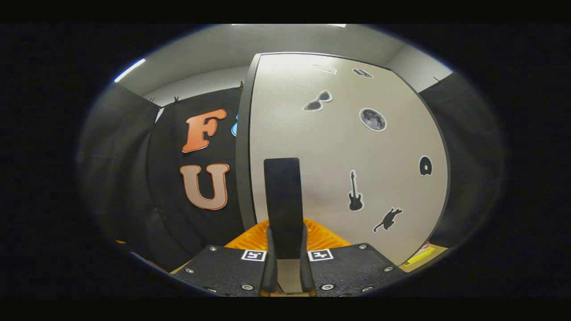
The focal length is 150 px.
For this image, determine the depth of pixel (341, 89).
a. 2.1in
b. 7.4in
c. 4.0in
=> b
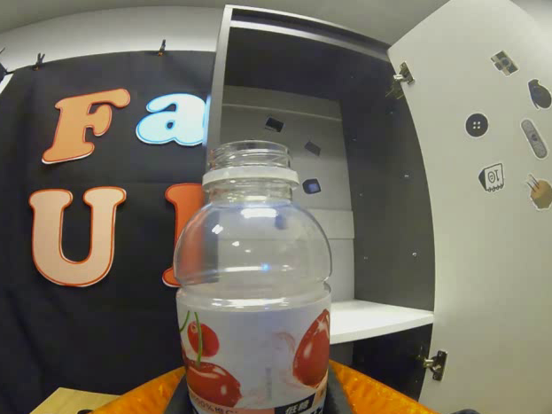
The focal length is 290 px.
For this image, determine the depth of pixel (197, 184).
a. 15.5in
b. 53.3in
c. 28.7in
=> c
